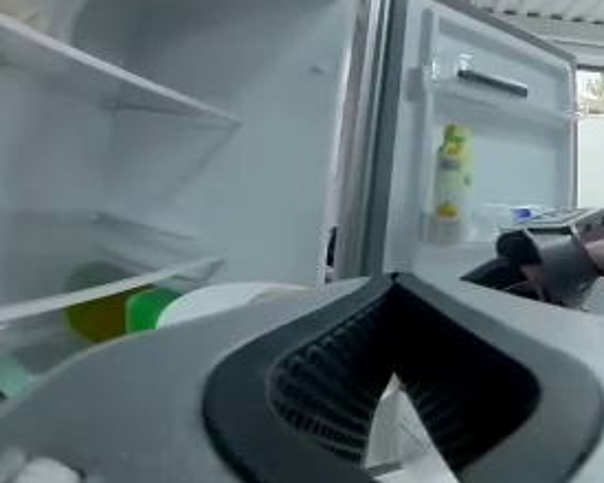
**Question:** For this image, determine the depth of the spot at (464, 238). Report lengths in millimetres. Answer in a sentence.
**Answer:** The depth of the spot at (464, 238) is 400 millimeters.

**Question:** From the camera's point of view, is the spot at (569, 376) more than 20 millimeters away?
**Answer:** yes

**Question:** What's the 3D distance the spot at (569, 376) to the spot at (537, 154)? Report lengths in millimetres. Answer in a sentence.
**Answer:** Measured in 3D, the distance from the spot at (569, 376) to the spot at (537, 154) is 589 millimeters.

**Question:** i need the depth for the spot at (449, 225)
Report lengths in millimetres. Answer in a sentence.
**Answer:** In this image, the depth of the spot at (449, 225) is roughly 393 millimeters.

